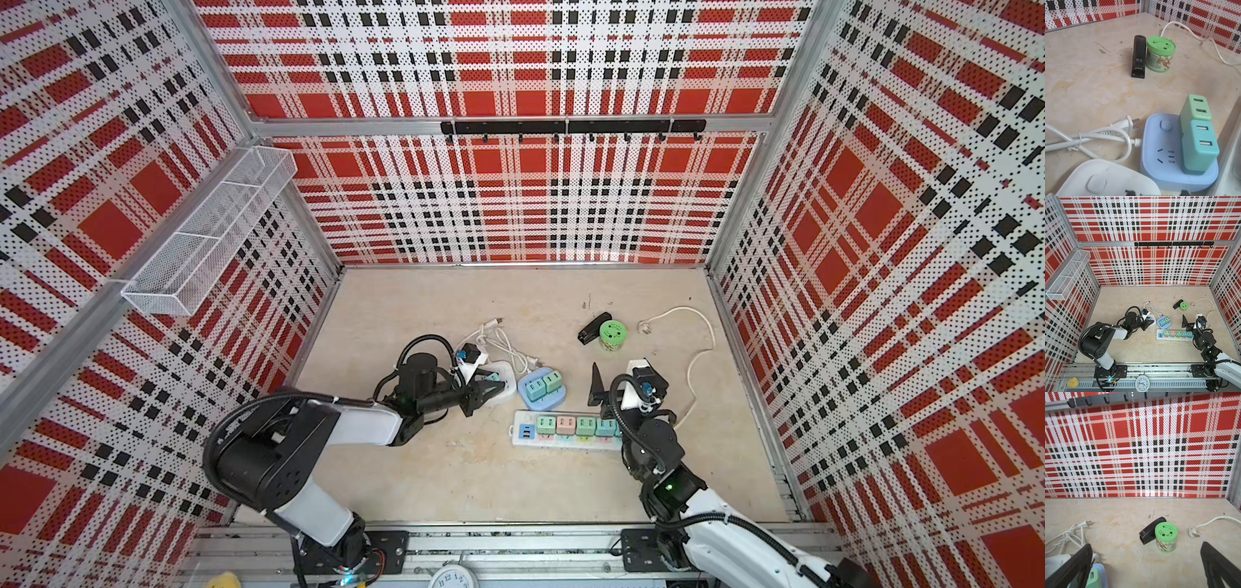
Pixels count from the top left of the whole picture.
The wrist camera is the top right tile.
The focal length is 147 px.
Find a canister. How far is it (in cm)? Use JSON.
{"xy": [1160, 55], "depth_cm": 32.2}
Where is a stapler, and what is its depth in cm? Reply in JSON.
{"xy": [1139, 57], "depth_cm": 30.8}
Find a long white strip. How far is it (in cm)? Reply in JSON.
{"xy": [1234, 168], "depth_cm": 18.5}
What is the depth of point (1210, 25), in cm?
59.5
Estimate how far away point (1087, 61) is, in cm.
32.8
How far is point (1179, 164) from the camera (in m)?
0.177
